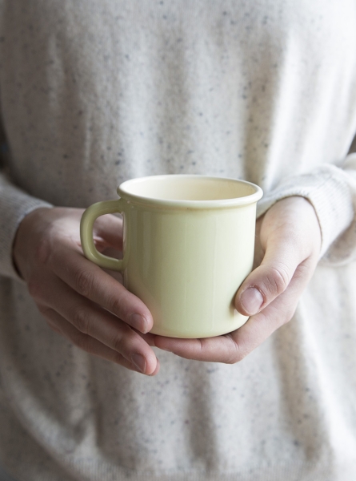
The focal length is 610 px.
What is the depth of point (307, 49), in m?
0.45
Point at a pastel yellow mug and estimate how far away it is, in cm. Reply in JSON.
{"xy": [183, 248], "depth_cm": 34.4}
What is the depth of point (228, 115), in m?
0.46
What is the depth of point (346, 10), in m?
0.45
